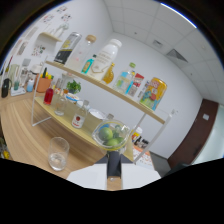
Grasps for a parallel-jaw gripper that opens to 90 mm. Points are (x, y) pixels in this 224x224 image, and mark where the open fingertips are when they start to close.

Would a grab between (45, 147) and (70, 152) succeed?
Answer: Yes

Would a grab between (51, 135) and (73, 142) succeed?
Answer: No

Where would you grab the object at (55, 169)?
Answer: [[45, 146], [71, 154]]

